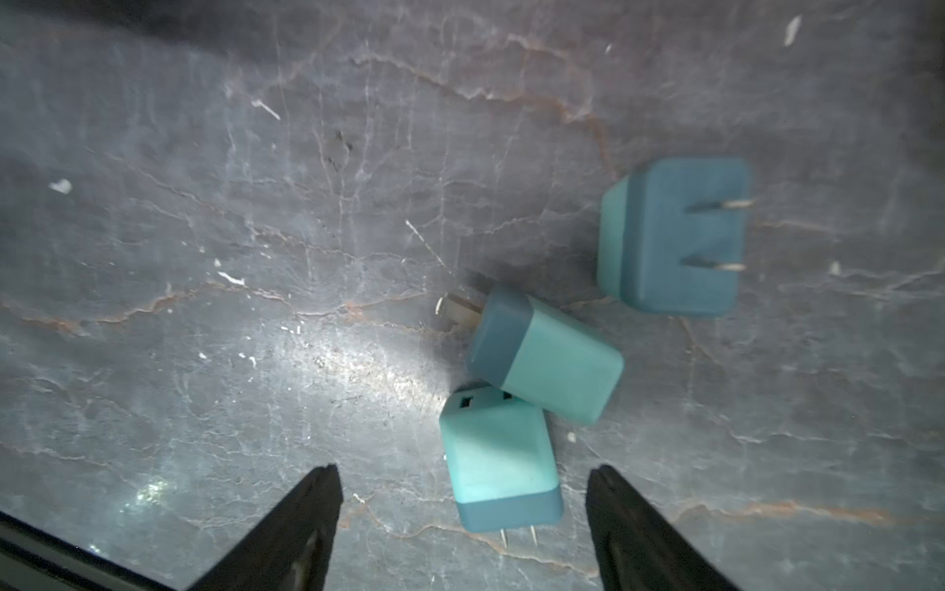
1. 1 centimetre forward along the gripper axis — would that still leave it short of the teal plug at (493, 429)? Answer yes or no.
yes
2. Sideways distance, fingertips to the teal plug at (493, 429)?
right by 1.1 centimetres
